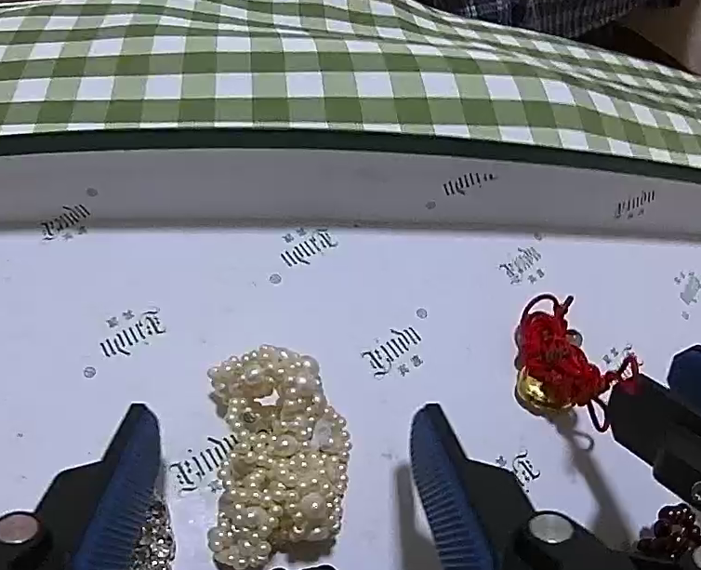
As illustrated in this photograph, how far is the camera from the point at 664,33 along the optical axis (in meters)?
1.340

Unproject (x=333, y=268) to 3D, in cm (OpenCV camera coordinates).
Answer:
(-0.5, -0.5, 17.0)

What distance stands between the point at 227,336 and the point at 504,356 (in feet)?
0.259

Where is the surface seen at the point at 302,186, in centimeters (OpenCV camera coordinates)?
(-1.4, -2.9, 16.7)

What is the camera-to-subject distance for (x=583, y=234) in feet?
0.651

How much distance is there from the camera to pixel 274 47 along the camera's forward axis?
232 mm

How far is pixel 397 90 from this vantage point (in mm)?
226

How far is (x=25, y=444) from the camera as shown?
121 mm

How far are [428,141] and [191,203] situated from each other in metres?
0.073

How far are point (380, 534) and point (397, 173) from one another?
10.2 centimetres

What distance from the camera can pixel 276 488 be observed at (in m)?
0.109

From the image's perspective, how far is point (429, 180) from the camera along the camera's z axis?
17.4 cm

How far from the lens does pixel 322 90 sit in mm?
222

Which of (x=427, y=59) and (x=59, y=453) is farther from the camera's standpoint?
(x=427, y=59)

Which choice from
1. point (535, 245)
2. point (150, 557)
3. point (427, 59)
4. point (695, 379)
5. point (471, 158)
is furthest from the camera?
point (427, 59)

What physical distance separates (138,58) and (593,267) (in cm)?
19.9

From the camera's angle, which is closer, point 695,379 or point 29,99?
point 695,379
